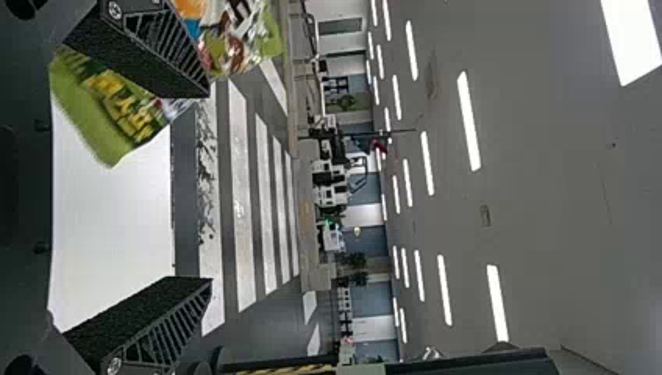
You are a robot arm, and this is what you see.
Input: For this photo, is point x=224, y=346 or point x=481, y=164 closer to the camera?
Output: point x=224, y=346
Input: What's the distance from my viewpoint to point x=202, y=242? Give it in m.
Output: around 2.42 m
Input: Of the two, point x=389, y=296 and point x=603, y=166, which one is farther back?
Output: point x=389, y=296
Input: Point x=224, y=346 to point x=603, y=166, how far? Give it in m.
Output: around 2.93 m
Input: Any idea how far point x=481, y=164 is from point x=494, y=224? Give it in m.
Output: around 0.73 m
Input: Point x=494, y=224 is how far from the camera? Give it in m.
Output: around 3.84 m
